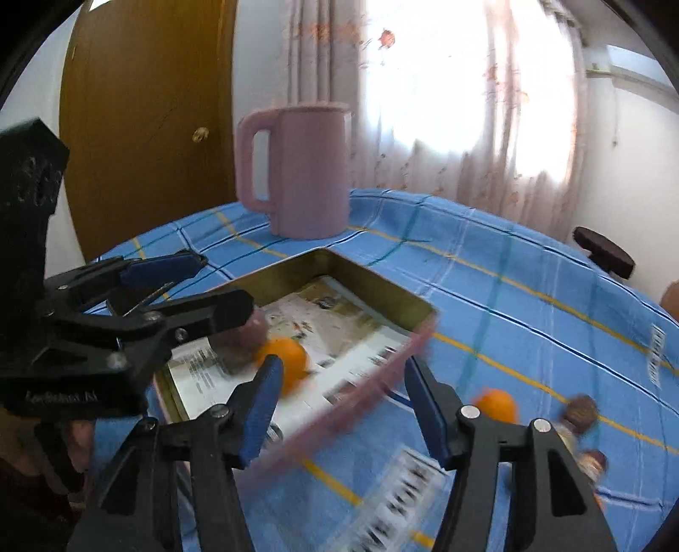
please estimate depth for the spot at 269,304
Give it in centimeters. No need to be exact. Approx. 26 cm.
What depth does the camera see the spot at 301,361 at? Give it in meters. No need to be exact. Approx. 0.18 m.
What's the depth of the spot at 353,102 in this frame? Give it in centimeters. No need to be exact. Approx. 80 cm.
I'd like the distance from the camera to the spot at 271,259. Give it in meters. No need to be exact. Approx. 0.34 m.
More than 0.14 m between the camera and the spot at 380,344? Yes.
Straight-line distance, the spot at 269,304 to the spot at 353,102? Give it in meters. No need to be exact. Approx. 0.91 m.
